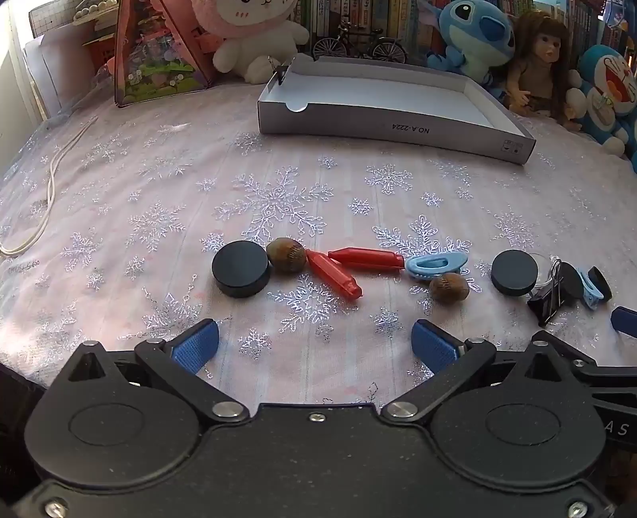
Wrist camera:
Between the black disc and the brown nut, the tinier object in reality is the brown nut.
Sliding the black disc over to the grey box at pixel 394,125 would move it in the image in this vertical direction: up.
Horizontal move in the image needed to bring the grey box at pixel 394,125 to the black binder clip at pixel 548,296: right.
Horizontal move in the image needed to bring the light blue clip at pixel 436,265 to the black disc: left.
Which way the black binder clip at pixel 548,296 moves to reach the brown nut, left or right in the image: left.
the black disc is the destination; in depth from the camera, the grey box at pixel 394,125 goes closer
Pushing the grey box at pixel 394,125 to the black binder clip at pixel 548,296 moves it, in depth from the camera, closer
